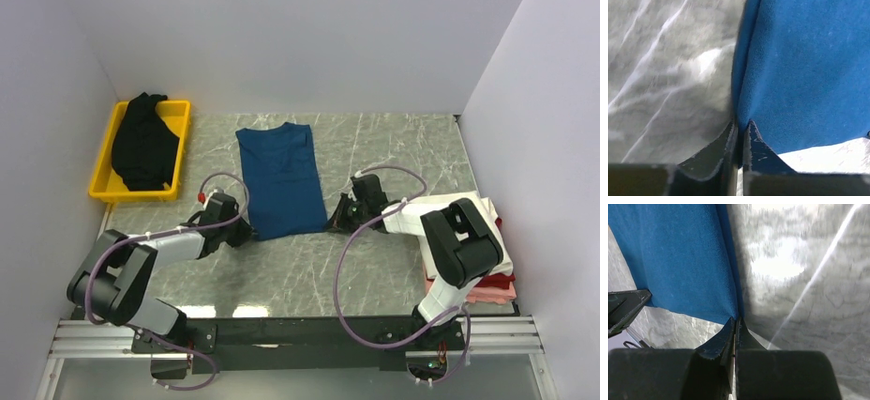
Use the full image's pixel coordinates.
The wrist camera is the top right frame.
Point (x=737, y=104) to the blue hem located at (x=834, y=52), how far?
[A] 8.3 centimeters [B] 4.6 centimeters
[A]

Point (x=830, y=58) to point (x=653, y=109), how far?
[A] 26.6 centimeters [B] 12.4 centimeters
[B]

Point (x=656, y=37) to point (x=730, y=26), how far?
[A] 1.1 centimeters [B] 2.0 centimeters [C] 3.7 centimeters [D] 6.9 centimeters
[C]

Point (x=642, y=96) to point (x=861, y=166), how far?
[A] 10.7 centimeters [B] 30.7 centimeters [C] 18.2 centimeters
[B]

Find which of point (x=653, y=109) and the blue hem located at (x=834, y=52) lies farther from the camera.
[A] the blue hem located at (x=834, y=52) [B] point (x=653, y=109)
[A]

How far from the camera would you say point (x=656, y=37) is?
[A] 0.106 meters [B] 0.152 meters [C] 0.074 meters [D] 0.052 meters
[A]

